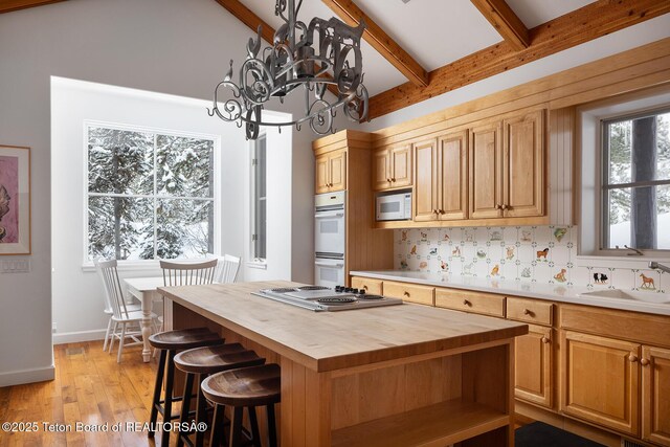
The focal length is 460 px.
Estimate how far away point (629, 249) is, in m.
2.936
